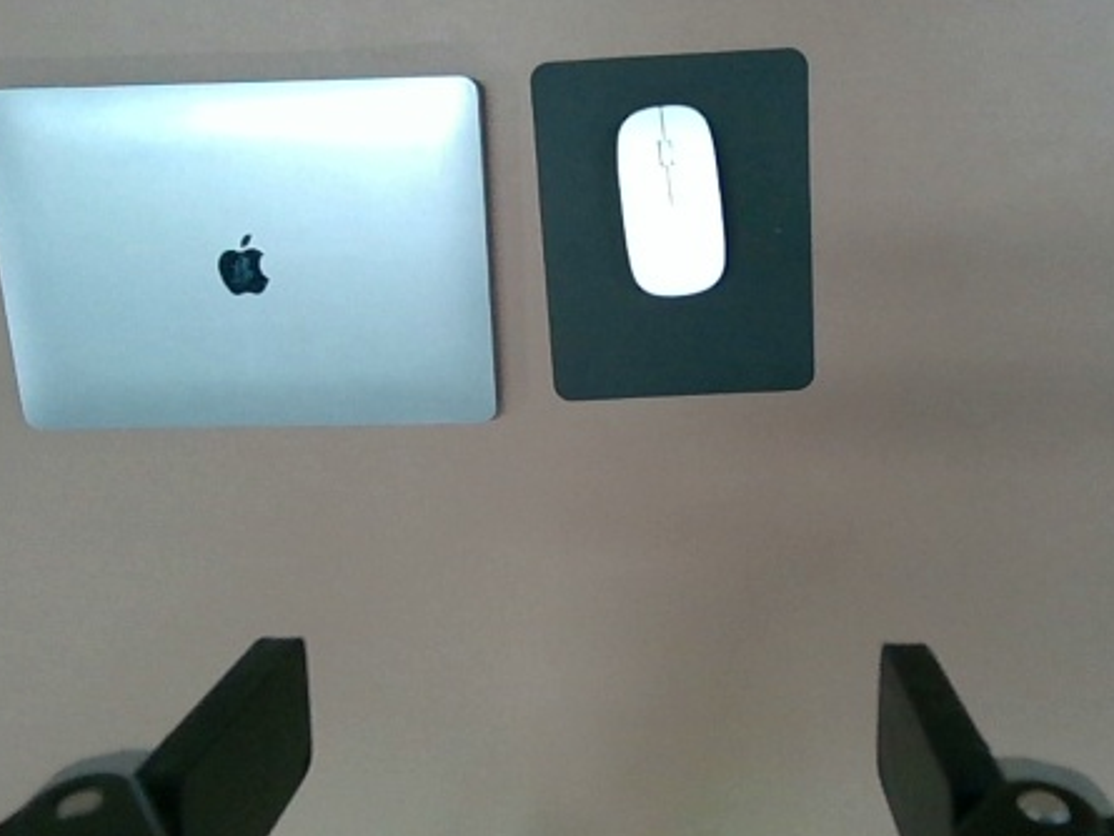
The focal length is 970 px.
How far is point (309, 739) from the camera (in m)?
0.157
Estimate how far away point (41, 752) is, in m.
0.666
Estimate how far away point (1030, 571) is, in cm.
64.0
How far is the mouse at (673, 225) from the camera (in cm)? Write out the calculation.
Physical size: about 11.2 cm
Edge pixels: (660, 105), (681, 297)
Apparent size = sqrt((681 - 660)^2 + (297 - 105)^2) = 193 px
Depth = focal length * physical size / apparent size = 970 * 11.2 / 193 = 56.3 cm
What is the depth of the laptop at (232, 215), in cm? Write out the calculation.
Physical size: about 21.0 cm
Edge pixels: (229, 82), (239, 423)
Apparent size = sqrt((239 - 229)^2 + (423 - 82)^2) = 341 px
Depth = focal length * physical size / apparent size = 970 * 21.0 / 341 = 59.7 cm
